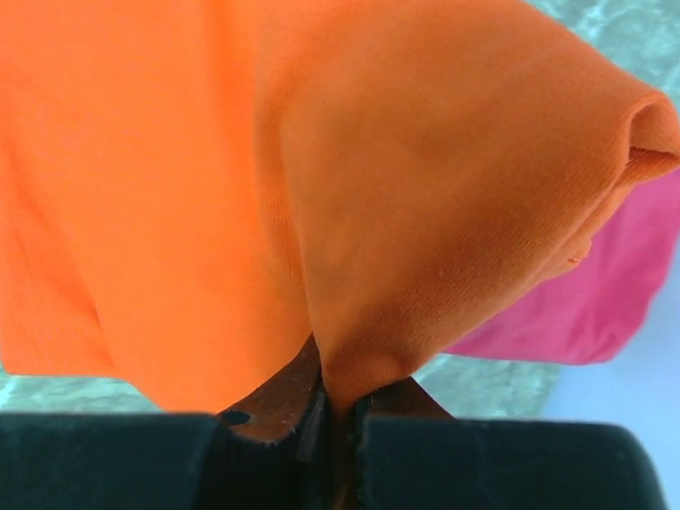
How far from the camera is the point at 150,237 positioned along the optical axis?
0.708 ft

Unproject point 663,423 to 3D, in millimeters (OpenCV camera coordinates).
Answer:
(253, 132, 358)

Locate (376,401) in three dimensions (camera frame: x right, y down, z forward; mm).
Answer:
(6, 25, 82)

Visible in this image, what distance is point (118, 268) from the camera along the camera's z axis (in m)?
0.221

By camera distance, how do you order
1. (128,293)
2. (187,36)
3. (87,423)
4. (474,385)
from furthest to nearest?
(474,385) > (128,293) > (187,36) > (87,423)

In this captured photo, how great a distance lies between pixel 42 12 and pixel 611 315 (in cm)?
38.7

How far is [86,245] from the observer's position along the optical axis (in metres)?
0.220

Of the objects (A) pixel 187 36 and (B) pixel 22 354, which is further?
(B) pixel 22 354

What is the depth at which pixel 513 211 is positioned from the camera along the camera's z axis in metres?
0.095

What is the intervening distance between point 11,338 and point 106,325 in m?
0.042

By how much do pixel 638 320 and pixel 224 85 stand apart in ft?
1.121

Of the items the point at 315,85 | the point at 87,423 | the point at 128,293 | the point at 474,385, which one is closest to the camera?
the point at 87,423

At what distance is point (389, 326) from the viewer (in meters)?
0.097

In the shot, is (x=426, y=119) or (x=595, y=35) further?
(x=595, y=35)

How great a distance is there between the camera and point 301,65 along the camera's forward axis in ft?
0.474

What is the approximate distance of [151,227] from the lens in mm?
215

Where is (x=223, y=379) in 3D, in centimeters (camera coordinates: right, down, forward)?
(-5.0, 5.3, 20.9)

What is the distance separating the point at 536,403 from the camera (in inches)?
16.72

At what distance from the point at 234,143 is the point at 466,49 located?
112 mm

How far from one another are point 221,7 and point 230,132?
1.76 inches

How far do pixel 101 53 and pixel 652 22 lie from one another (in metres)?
0.348

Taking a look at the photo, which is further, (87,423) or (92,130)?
(92,130)

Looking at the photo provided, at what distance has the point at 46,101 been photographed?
0.200 meters
